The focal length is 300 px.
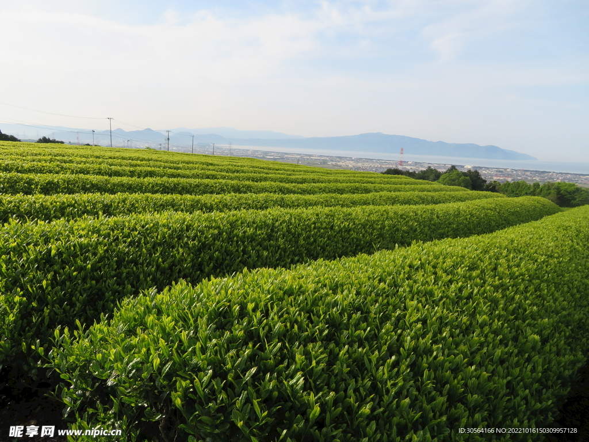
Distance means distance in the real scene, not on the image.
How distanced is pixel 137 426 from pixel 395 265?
3.52 m

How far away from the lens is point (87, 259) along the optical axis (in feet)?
12.7

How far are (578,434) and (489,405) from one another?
6.93 feet

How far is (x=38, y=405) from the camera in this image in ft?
9.84

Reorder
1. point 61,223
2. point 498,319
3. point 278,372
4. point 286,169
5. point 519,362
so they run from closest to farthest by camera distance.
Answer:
point 278,372, point 519,362, point 498,319, point 61,223, point 286,169

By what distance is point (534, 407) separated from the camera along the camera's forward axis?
237cm

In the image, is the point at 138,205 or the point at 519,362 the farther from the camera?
the point at 138,205

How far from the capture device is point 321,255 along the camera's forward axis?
623cm

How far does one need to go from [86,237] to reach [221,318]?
9.41 ft

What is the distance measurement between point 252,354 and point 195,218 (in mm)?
3906

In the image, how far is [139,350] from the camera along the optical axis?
84.2 inches

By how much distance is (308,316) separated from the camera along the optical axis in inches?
109

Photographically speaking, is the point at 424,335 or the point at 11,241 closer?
the point at 424,335

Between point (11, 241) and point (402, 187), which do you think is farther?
point (402, 187)

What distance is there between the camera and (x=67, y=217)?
5918mm

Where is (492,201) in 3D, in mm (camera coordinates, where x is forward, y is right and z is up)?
(15469, 10338, 1038)

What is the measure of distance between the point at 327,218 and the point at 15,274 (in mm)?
5548

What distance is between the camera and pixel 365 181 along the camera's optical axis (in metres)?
24.4

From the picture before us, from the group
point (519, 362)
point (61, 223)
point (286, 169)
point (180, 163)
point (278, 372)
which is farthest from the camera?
point (286, 169)

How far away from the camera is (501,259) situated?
4977 mm

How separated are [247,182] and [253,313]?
37.7ft

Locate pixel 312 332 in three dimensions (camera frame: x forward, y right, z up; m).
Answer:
(2.48, 0.15, -0.94)

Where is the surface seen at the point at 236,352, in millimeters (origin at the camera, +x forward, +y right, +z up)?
(2160, -422, -960)
